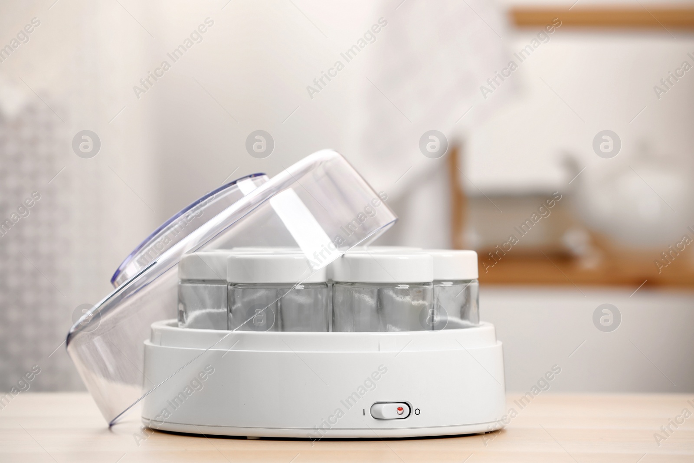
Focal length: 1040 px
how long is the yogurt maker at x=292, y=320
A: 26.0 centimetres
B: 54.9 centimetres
A
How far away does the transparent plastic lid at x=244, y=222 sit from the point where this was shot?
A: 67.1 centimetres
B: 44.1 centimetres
A
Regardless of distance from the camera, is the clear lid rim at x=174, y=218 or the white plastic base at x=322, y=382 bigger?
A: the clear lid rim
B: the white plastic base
B
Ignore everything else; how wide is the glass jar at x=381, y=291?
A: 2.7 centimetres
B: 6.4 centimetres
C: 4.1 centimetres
B
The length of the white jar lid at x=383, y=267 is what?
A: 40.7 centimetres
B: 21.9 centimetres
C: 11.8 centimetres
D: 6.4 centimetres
D
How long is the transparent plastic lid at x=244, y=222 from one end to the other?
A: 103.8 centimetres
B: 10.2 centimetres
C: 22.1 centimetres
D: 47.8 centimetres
C
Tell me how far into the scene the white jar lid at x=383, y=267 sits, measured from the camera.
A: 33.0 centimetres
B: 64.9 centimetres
B
